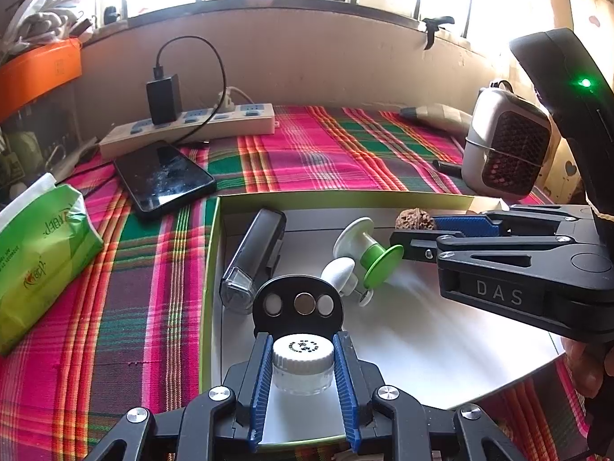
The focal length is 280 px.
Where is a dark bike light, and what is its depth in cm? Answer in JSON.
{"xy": [255, 252], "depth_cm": 14.8}
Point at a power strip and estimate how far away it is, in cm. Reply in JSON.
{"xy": [249, 123], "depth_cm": 31.6}
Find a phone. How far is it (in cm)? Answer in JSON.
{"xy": [163, 181], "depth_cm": 23.1}
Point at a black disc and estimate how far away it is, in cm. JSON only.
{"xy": [298, 303], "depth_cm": 13.2}
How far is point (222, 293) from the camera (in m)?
0.140
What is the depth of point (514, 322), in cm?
15.7
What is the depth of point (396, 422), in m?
0.064
